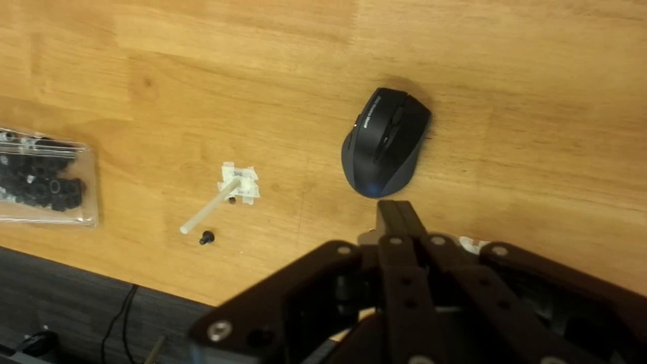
narrower than 0.05 meters, the black mouse? Return a boolean. -> false
How big is the black mouse along its longest side in m? -> 0.103
Between the small dark screw and the black mouse, which is nearer the lens? -> black mouse
